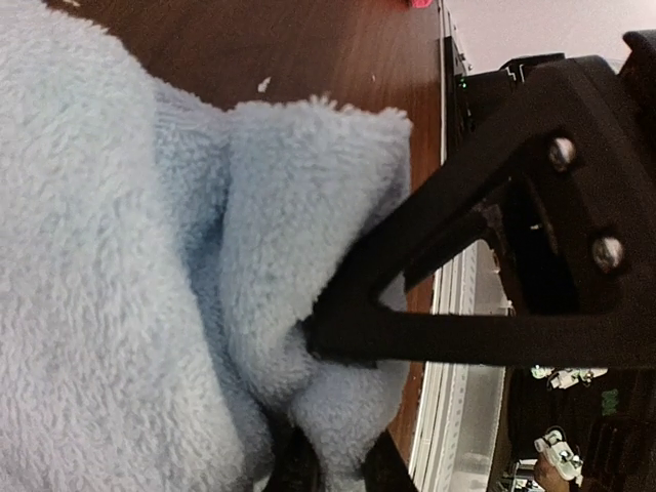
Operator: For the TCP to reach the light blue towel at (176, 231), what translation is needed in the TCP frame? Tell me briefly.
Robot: You'd move 3.6 centimeters left, 6.3 centimeters up and 0.3 centimeters forward.
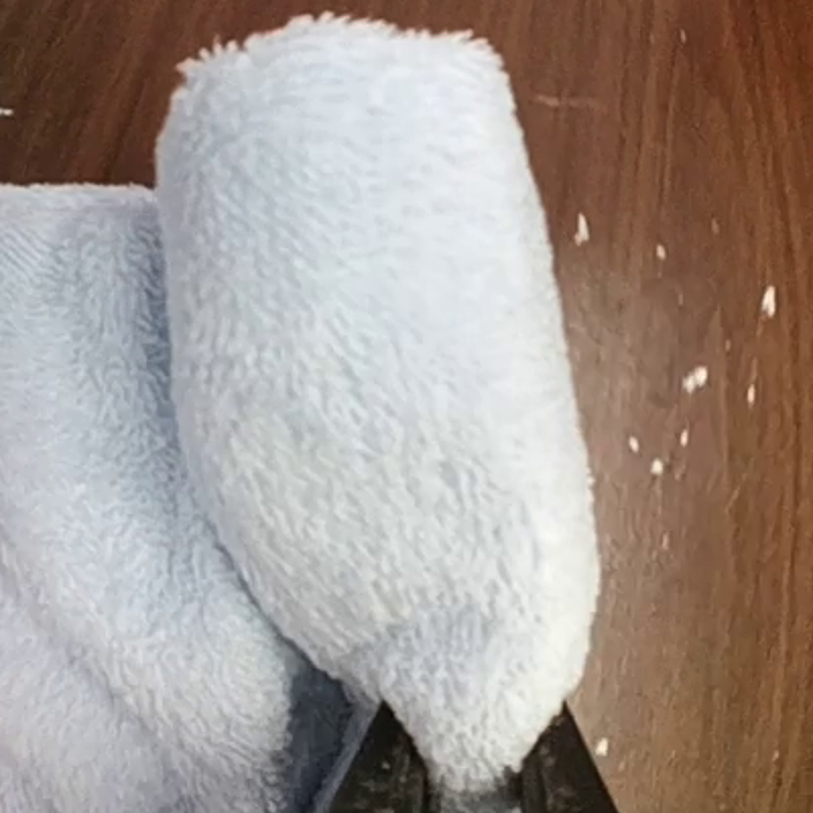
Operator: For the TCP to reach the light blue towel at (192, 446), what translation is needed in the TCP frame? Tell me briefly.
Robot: You'd move 3.7 centimeters left, 4.2 centimeters up and 1.0 centimeters forward.
